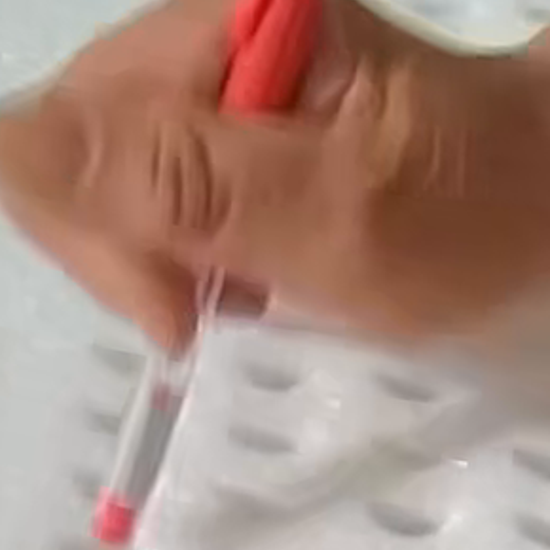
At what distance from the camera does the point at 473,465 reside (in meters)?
0.277

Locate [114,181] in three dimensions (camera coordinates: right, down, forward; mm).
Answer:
(-24, -14, 206)

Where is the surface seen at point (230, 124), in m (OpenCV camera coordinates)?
(-0.007, -0.023, 0.211)

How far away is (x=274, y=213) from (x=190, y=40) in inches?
1.30

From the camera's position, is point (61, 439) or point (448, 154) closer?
point (448, 154)

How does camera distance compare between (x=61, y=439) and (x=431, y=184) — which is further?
(x=61, y=439)

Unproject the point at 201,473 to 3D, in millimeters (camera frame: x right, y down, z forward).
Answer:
(-15, 40, 275)

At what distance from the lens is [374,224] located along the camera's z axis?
21.1cm

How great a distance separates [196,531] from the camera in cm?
26.9

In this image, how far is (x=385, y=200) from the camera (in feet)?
0.693

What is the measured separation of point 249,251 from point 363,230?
18 millimetres

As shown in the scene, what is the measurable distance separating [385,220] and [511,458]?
0.285ft

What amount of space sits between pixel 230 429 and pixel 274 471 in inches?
0.52

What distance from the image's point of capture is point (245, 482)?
0.275 m

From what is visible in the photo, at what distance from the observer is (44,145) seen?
0.205 meters

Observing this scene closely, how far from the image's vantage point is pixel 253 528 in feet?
0.885

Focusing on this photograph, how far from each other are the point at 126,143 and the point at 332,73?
0.116ft

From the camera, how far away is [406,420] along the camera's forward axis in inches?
11.15

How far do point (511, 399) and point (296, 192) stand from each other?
97mm

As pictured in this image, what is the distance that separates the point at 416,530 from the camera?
271 mm
